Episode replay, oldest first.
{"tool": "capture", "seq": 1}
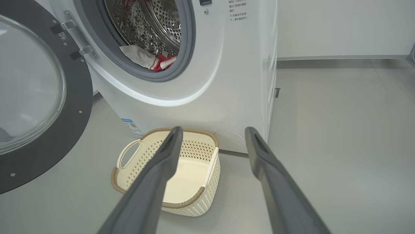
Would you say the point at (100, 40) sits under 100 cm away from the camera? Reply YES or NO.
YES

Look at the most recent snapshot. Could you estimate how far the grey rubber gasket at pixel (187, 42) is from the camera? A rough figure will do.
Approximately 32 cm

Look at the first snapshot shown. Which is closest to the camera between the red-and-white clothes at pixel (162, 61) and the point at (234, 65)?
The point at (234, 65)

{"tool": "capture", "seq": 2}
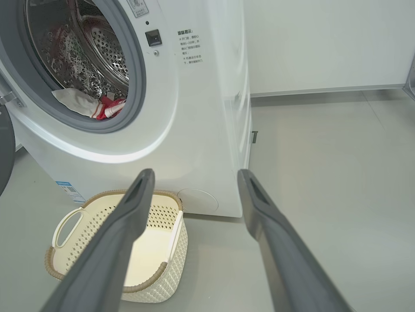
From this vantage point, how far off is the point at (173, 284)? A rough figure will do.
Approximately 41 cm

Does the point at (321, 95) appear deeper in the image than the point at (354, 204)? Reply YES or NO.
YES

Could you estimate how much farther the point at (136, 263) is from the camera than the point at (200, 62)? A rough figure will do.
Approximately 20 cm

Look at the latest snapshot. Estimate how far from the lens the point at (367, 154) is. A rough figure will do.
Approximately 65 cm

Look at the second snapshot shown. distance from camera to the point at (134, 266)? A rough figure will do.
Approximately 48 cm

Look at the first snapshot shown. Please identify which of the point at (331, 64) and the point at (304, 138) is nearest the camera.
The point at (304, 138)

